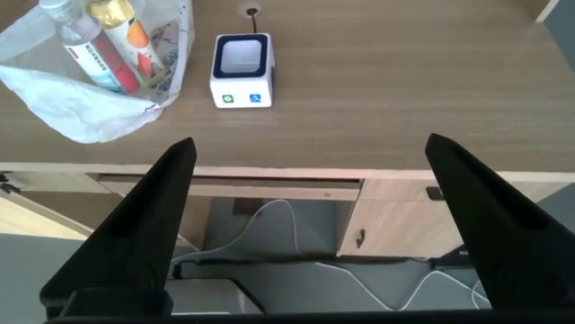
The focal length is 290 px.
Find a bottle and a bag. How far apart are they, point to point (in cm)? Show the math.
Bottle: at (84, 40), depth ≈ 38.1 cm
Bag: at (94, 115), depth ≈ 42.6 cm
Difference in the image plane ≈ 9.4 cm
Depth difference = 42.6 − 38.1 = 4.5 cm
Distance = √(difference in the image plane² + depth difference²) = √(9.4² + 4.5²) = 10.4 cm
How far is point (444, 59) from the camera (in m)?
0.54
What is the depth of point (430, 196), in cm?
50.8
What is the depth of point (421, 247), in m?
0.86
